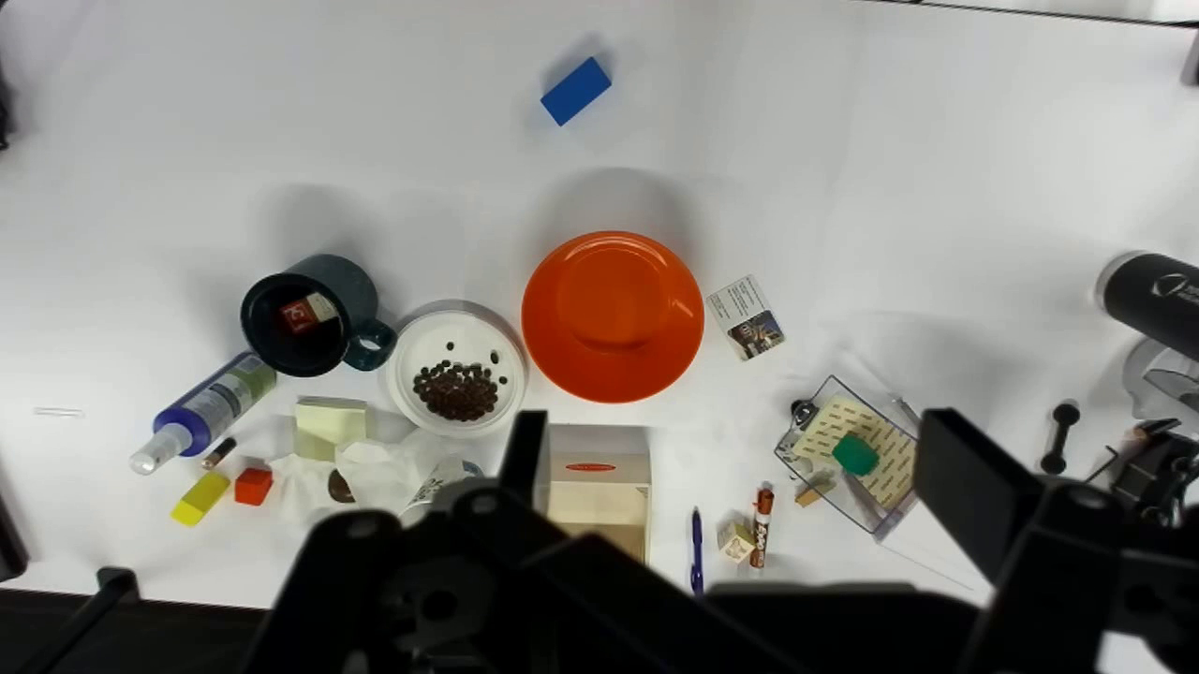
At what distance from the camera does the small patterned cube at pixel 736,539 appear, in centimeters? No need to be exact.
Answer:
~79 centimeters
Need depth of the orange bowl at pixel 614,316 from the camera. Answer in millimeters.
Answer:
~703 millimeters
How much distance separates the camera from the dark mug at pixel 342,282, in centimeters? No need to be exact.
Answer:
~66 centimeters
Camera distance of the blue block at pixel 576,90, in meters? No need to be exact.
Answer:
~0.59 meters
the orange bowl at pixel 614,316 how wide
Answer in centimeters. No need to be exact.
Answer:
~18 centimeters
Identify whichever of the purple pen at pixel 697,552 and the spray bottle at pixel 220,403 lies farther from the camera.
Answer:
the purple pen
